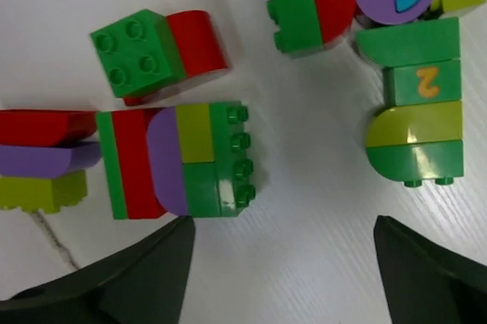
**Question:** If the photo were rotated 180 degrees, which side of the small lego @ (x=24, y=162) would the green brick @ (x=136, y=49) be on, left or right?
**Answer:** left

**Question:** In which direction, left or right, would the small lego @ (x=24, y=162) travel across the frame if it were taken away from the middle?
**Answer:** left

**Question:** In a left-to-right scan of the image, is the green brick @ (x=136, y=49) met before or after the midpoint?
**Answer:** before

